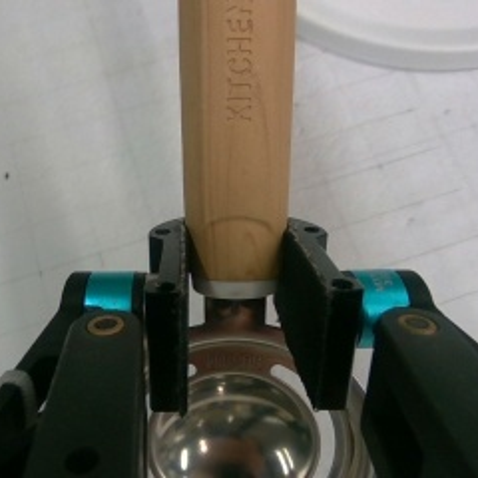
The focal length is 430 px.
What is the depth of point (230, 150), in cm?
9.2
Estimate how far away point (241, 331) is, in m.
0.10
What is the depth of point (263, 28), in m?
0.09
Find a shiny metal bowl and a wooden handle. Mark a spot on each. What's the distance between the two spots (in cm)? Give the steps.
Shiny metal bowl: pixel (236, 427), depth ≈ 8.5 cm
Wooden handle: pixel (236, 150), depth ≈ 9.2 cm
Offset in the image plane ≈ 5.6 cm
Depth offset = 9.2 - 8.5 = 0.7 cm
Straight-line distance = sqrt(offset in the image plane^2 + depth offset^2) = sqrt(5.6^2 + 0.7^2) = 5.6 cm
